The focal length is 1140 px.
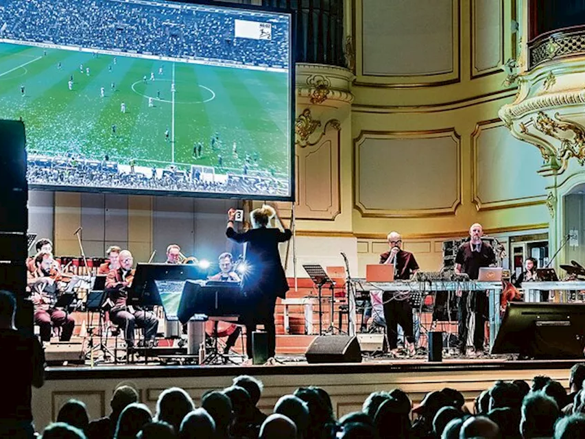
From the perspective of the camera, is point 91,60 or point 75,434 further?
point 91,60

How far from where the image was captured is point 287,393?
277 inches

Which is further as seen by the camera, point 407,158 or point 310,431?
point 407,158

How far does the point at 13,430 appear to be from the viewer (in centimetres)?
436

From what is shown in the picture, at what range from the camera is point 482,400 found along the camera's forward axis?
4.73m

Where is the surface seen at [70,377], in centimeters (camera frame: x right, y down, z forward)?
(-128, 91, 653)

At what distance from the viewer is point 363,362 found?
835 cm

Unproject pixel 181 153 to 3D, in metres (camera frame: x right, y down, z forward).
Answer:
(-1.26, -0.75, 12.87)

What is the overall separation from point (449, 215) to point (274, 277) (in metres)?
7.99

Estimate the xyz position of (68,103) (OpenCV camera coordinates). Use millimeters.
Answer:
(-2430, -1263, 12366)

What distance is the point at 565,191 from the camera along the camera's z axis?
1414cm

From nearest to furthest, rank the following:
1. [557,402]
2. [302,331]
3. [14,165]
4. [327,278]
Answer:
[557,402]
[14,165]
[327,278]
[302,331]

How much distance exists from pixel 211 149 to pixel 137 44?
4.74 feet

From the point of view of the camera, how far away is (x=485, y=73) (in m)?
15.6

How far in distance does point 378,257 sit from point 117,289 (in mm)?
6889

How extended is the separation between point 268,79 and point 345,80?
8.87ft

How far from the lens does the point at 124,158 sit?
12.5 metres

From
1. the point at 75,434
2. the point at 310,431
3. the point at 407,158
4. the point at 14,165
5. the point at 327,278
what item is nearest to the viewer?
the point at 75,434

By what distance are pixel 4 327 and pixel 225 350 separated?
4.64 metres

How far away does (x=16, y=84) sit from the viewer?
39.1 ft

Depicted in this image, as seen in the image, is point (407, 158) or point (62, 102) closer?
point (62, 102)

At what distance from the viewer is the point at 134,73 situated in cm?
1266

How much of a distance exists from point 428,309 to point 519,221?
3.90m
